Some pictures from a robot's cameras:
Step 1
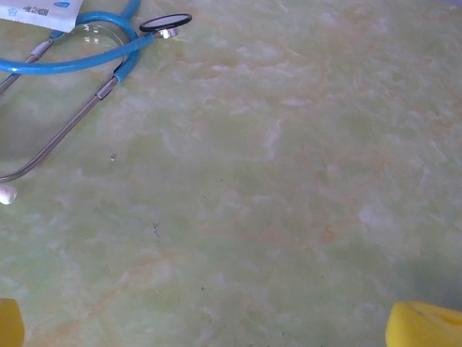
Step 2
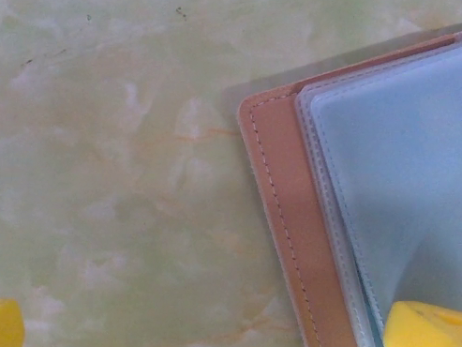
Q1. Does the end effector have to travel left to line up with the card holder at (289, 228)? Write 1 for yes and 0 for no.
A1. 0

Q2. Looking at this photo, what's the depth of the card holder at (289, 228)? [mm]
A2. Somewhere near 105 mm.

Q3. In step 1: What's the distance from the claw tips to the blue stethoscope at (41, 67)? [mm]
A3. Around 234 mm to the blue stethoscope at (41, 67).

